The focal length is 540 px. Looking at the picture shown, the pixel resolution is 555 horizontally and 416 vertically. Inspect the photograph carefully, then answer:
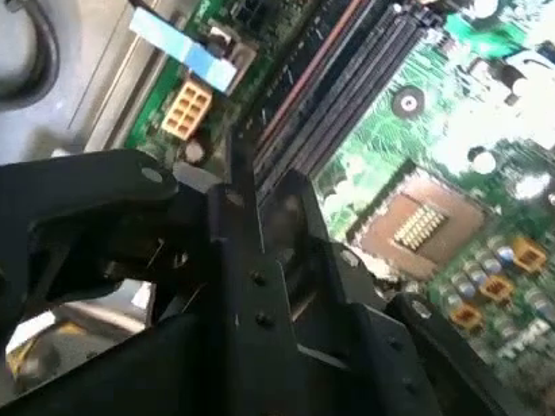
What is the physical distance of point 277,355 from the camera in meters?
0.076

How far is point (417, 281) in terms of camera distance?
0.765 feet

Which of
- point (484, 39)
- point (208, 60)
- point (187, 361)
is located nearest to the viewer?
point (187, 361)

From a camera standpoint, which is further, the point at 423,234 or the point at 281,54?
the point at 423,234

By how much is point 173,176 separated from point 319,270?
3.7 cm

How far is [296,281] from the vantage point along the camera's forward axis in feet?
0.387

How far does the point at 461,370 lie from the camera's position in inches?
4.03

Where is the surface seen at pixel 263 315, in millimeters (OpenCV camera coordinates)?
(-2, 17, 83)

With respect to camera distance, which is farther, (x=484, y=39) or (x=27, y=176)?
(x=484, y=39)

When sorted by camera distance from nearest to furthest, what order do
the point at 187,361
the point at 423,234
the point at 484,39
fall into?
the point at 187,361
the point at 484,39
the point at 423,234

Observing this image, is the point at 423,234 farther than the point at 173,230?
Yes

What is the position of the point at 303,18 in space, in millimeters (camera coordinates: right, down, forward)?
(8, -61, 171)

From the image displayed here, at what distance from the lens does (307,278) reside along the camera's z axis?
0.116 meters

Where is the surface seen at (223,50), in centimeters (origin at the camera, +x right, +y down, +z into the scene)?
(-1.7, -5.0, 16.6)

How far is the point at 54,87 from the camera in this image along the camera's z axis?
0.644 feet

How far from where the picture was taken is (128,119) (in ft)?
0.651

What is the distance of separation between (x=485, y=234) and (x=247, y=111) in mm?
111

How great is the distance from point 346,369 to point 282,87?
98 mm

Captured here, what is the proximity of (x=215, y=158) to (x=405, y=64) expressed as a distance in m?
0.074

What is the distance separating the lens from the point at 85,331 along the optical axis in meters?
0.241

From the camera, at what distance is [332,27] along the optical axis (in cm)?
15.1

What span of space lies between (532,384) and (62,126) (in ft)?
0.824

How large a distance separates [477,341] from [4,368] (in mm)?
230
